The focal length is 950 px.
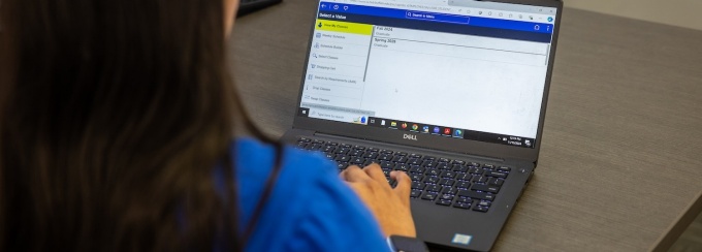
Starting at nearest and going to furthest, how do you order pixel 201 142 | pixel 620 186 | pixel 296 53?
pixel 201 142
pixel 620 186
pixel 296 53

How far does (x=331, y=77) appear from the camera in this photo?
1.47 m

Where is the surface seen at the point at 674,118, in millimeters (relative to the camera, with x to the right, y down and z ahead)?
(552, -13, 1623)

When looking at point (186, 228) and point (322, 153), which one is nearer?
point (186, 228)

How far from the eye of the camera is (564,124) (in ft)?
5.21

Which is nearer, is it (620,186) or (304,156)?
(304,156)

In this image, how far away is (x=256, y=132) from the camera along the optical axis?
2.41 ft

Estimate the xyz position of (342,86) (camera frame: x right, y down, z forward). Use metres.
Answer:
(-0.01, -0.06, 1.46)

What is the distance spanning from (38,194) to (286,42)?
1187 mm

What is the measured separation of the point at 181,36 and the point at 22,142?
149mm

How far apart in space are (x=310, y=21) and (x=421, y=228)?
878 millimetres

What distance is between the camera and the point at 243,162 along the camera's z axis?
0.73 metres

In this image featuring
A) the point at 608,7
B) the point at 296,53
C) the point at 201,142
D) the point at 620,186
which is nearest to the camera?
the point at 201,142

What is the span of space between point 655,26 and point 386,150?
894 mm

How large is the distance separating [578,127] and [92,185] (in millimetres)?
1039

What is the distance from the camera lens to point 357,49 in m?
1.47

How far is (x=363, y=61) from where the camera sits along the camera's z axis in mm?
1460

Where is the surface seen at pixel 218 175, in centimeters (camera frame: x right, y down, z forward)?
(-10, 4, 71)

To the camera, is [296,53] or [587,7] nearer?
[296,53]

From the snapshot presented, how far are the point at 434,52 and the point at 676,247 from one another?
1323mm

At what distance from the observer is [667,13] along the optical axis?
3.24 meters

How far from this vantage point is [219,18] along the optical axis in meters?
0.70

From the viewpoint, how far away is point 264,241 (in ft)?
2.37
